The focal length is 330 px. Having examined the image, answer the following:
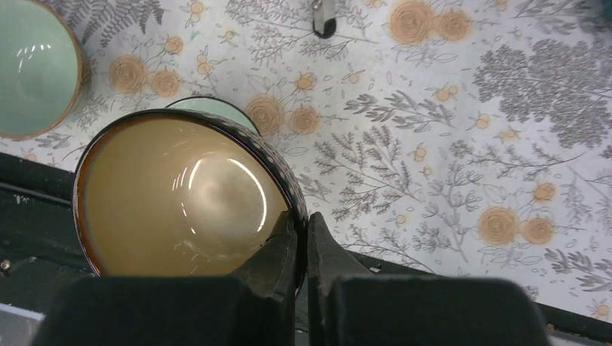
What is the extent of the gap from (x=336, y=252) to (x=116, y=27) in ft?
1.173

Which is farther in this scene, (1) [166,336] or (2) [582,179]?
(2) [582,179]

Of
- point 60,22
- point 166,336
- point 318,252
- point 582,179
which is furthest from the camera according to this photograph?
point 582,179

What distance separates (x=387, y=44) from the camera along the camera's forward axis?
322 mm

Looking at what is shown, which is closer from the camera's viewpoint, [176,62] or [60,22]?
[60,22]

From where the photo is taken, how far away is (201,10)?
1.079 ft

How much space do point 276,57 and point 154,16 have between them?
0.132m

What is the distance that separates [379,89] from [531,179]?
17.5 centimetres

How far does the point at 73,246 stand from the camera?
34.4 cm

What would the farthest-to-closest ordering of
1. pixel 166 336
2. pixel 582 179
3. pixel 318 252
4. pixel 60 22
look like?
pixel 582 179
pixel 60 22
pixel 318 252
pixel 166 336

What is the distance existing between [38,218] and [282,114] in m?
0.285

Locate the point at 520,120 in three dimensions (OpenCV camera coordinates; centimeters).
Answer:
(21.1, -5.2, 32.0)

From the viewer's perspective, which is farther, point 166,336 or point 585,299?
point 585,299

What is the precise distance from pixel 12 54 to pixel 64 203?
151 mm

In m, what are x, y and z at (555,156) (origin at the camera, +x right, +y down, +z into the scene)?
(0.246, -0.016, 0.320)

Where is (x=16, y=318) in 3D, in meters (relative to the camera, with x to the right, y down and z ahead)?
(-0.314, 0.158, 0.347)

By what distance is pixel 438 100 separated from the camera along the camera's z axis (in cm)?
32.2

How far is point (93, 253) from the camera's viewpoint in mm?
155

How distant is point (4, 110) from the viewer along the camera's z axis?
29.7cm

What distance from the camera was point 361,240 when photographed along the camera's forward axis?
1.087 feet

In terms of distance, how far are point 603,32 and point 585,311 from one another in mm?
275

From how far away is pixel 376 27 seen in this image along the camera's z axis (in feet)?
1.057

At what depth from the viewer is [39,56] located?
31.7cm
